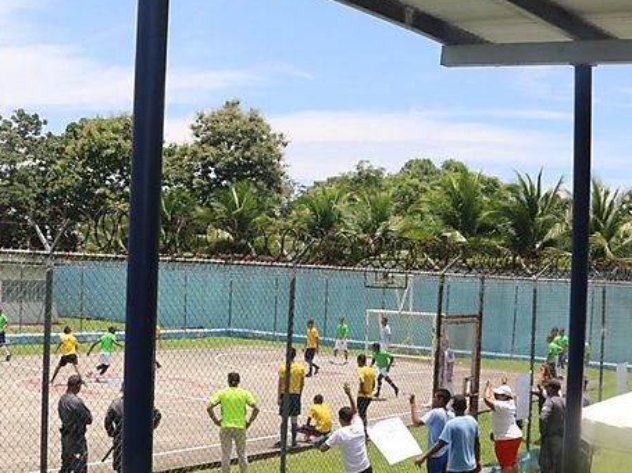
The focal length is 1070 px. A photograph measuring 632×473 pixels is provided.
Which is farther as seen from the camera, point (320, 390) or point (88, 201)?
point (88, 201)

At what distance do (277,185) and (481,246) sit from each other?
26513 mm

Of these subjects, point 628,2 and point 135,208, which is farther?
point 628,2

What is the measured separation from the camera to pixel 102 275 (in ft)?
145

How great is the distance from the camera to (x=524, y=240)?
4101 centimetres

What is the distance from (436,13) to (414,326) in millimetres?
29806

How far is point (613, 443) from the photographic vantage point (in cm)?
997

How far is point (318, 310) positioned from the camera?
4156 centimetres

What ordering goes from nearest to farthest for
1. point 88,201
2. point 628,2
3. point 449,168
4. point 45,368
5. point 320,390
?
point 628,2 < point 45,368 < point 320,390 < point 88,201 < point 449,168

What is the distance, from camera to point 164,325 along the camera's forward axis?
44.6 metres

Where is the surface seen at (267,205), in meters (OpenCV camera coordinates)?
(-2.64, -1.66, 57.84)

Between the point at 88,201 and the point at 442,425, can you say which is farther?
the point at 88,201

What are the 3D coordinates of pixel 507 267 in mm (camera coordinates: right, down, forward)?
(6197, 988, 35090)

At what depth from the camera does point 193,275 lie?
141 ft

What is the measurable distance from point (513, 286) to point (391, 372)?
7723 millimetres

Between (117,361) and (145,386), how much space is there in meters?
26.9

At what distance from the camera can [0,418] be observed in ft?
67.5

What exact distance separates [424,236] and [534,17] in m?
32.8

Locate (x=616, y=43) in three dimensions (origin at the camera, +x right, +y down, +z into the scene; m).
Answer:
(2.62, -1.69, 9.50)

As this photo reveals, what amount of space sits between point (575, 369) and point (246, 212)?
38.8 metres

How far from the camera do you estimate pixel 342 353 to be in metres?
35.9

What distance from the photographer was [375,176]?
2883 inches

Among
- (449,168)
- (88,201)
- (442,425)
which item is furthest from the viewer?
(449,168)
